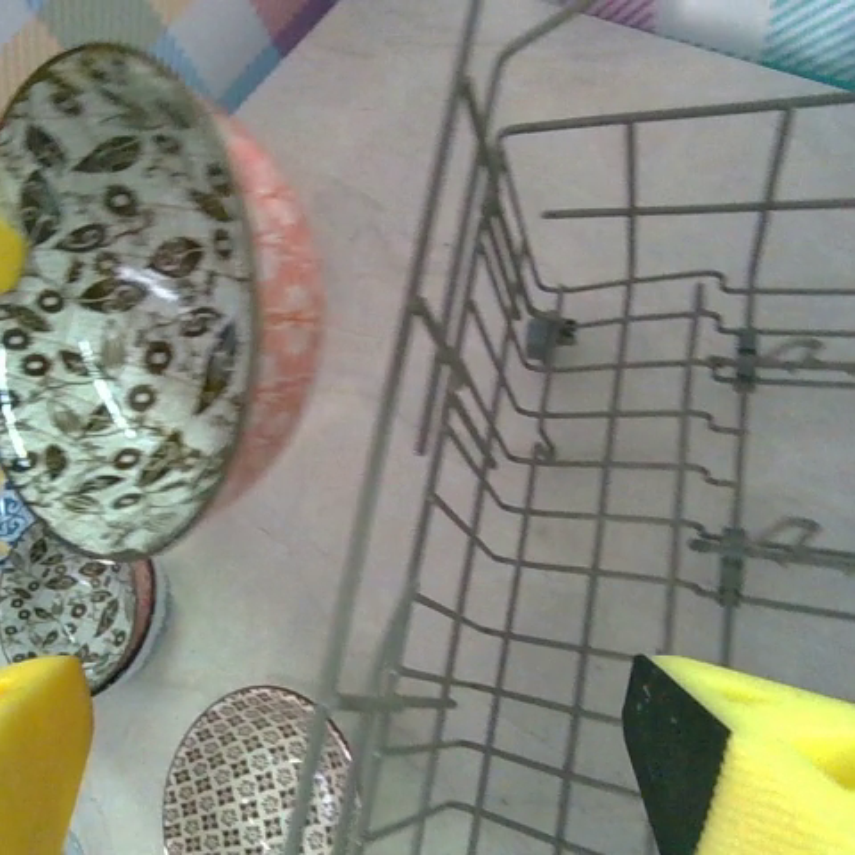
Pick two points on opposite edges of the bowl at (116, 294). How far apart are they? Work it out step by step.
Actual span ≈ 11.2 cm
Opposite edges: (123, 560), (165, 66)
Apparent span = sqrt((165 - 123)^2 + (560 - 66)^2) = 496 px
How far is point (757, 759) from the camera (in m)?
0.065
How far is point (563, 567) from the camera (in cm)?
39.9
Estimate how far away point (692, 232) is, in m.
0.454
